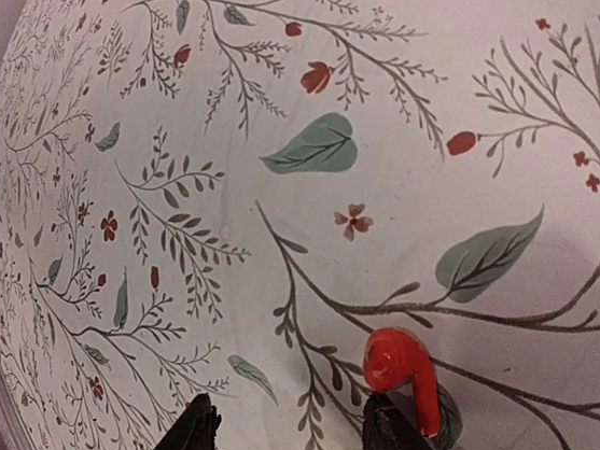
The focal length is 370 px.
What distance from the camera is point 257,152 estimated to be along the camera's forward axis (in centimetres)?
12.5

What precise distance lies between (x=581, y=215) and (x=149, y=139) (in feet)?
0.555

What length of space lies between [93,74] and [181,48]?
0.098 m

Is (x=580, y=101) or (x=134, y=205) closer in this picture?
(x=580, y=101)

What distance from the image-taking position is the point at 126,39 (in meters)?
0.185

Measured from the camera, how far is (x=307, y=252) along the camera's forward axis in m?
0.112

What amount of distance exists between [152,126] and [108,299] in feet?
0.299

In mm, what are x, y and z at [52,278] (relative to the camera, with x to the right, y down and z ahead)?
(-171, 38, 213)

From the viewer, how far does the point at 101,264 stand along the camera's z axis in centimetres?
17.5

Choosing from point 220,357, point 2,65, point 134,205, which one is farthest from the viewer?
point 2,65

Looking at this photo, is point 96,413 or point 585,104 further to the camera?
point 96,413

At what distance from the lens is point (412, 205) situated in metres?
0.096

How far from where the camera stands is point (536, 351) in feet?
0.249

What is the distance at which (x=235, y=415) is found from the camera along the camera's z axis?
0.402 ft

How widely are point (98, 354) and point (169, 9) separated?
194 mm

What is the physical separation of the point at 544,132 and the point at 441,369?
2.66 inches

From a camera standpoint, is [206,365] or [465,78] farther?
[206,365]

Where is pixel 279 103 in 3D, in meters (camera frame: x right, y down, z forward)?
(-0.007, -0.042, 0.122)

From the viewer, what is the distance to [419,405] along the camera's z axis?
8.6cm

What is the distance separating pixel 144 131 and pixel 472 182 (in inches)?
5.66

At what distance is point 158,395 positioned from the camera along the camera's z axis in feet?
0.478

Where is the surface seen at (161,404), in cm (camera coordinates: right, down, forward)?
(-6.2, 8.1, 14.5)

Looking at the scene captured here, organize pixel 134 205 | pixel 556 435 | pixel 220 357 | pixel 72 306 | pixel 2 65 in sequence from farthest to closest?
pixel 2 65 > pixel 72 306 > pixel 134 205 > pixel 220 357 > pixel 556 435
